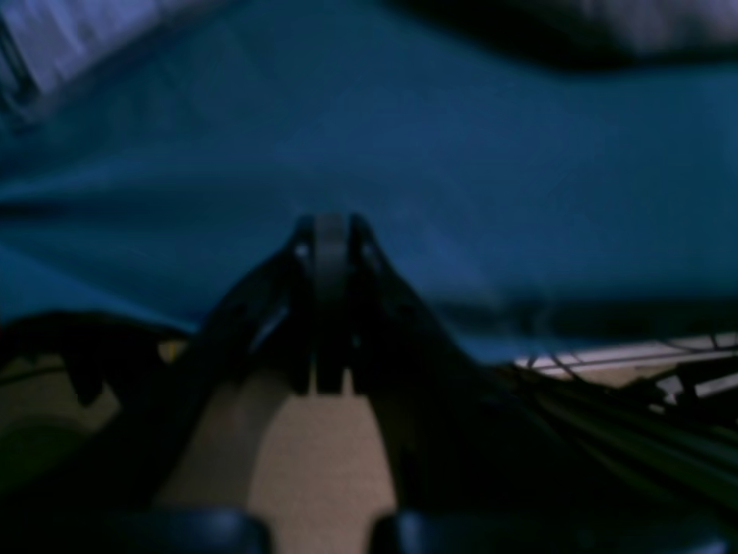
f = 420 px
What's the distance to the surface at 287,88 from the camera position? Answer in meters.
0.189 meters.
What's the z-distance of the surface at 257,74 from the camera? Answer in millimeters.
190 millimeters.
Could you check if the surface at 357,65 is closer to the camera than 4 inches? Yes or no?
No.
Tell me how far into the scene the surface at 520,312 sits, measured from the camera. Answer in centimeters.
17.7 centimeters.
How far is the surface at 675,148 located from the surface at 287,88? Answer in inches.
6.5 inches.
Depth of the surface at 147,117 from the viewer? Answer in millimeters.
188 millimeters.
